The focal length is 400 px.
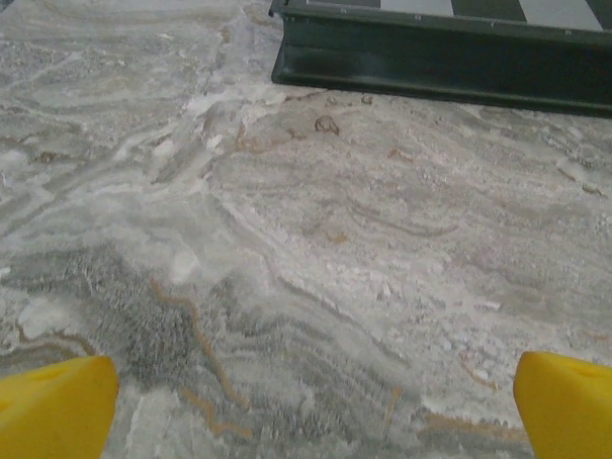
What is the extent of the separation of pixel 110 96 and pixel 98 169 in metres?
0.06

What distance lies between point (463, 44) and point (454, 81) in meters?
0.02

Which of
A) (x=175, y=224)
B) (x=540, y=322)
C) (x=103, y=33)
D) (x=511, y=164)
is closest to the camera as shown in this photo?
(x=540, y=322)

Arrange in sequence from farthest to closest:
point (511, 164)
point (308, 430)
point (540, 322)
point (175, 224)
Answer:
1. point (511, 164)
2. point (175, 224)
3. point (540, 322)
4. point (308, 430)

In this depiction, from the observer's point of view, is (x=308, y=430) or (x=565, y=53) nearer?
(x=308, y=430)

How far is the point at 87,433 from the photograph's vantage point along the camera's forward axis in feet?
0.27

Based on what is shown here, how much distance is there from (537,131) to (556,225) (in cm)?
6.7

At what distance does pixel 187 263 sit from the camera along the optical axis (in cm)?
16.5

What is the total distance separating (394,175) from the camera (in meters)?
0.20

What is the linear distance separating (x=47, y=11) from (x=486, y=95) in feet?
1.00

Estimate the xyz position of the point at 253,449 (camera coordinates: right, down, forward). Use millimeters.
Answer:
(-17, 70, 126)

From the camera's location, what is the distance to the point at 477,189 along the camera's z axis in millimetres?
194

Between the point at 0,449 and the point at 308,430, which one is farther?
the point at 308,430

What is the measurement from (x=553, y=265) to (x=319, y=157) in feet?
0.39

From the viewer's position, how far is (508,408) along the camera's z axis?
5.30 inches

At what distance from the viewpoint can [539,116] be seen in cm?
22.9

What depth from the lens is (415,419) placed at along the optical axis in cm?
13.2

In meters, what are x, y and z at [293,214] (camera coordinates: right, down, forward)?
(-0.006, -0.007, 0.182)

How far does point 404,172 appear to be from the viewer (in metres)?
0.20

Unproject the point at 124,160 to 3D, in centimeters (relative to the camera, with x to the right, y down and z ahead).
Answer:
(-9.1, -3.5, 19.9)

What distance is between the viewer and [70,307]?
15.2 cm

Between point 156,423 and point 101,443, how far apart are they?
0.04 meters

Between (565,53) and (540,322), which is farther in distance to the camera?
(565,53)
